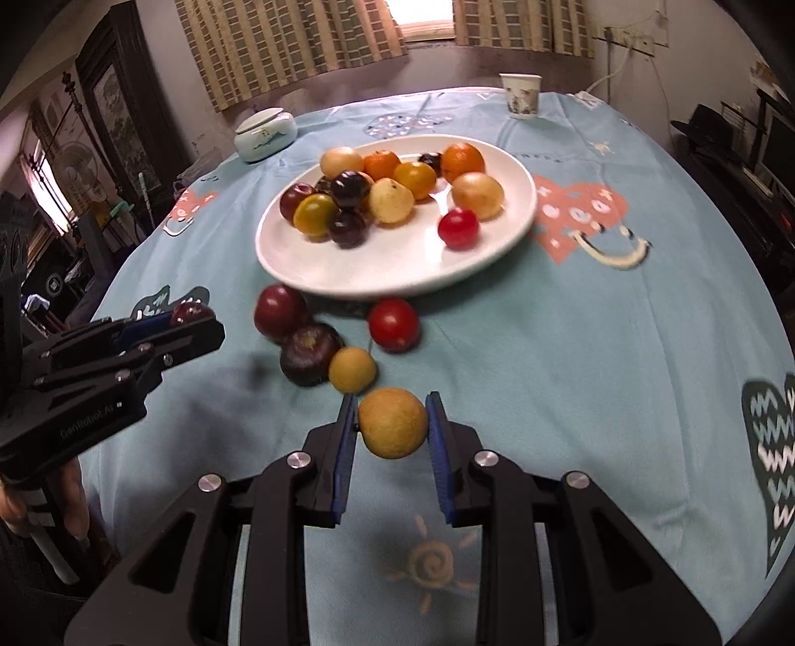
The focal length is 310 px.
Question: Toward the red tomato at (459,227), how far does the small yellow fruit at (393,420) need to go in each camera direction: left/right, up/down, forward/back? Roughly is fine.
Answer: 48 mm to the right, then 104 mm up, then 107 mm forward.

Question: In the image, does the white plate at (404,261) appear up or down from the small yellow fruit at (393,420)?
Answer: Up.

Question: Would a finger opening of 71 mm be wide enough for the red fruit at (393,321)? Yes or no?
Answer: Yes.

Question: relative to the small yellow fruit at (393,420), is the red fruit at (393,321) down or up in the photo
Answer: Up.

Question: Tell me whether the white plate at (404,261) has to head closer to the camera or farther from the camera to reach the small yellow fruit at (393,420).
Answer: Closer.

